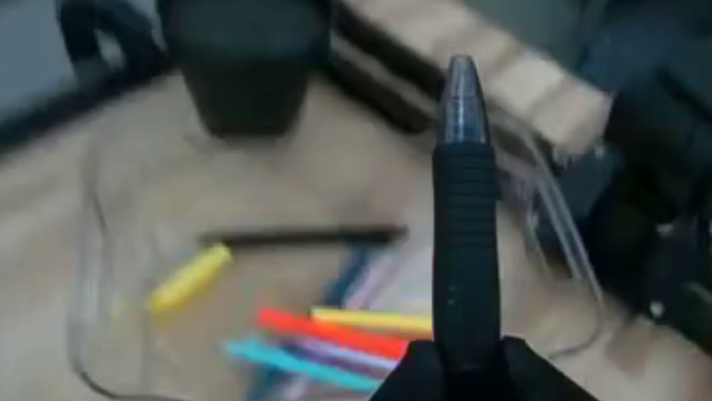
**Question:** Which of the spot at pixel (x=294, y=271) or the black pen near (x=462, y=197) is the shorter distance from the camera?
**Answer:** the black pen near (x=462, y=197)

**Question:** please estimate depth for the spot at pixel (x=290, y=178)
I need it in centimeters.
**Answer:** 48.9 centimeters

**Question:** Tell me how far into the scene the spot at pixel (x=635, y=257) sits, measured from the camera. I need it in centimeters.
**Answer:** 41.5 centimeters

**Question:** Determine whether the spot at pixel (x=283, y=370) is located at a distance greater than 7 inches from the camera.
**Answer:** yes

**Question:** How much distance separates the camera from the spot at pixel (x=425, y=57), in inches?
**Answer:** 23.3 inches

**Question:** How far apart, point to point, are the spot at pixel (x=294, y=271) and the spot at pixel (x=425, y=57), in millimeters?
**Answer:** 262 millimeters

